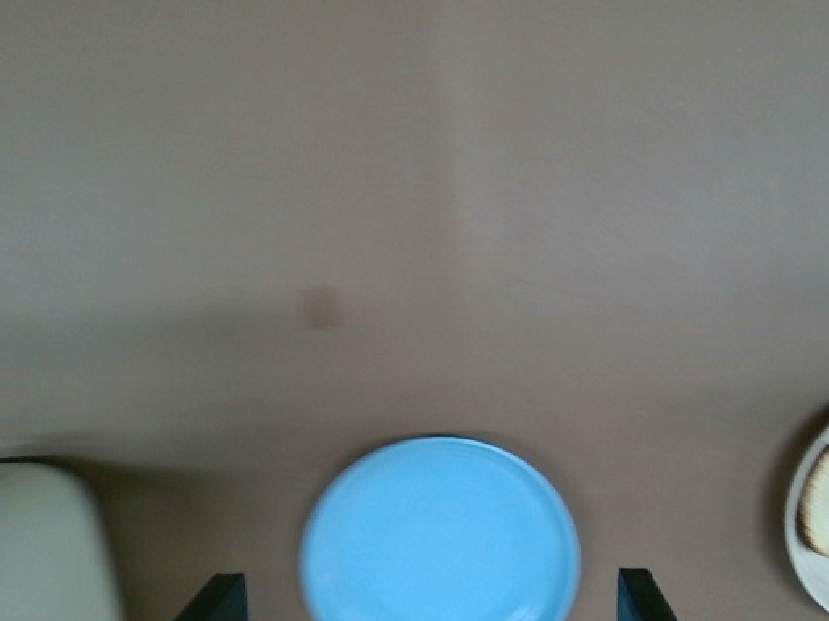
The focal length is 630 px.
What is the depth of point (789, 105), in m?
0.449
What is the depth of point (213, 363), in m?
0.449
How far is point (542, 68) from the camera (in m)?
0.434
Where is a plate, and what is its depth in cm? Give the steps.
Position in the image: (441, 550)
Edges: (300, 563), (578, 563)
Size in the image = 578 - 300 = 278 px
Real size ~ 20.4 cm
Distance = focal length * real size / size in the image = 630 * 20.4 / 278 = 46.2 cm
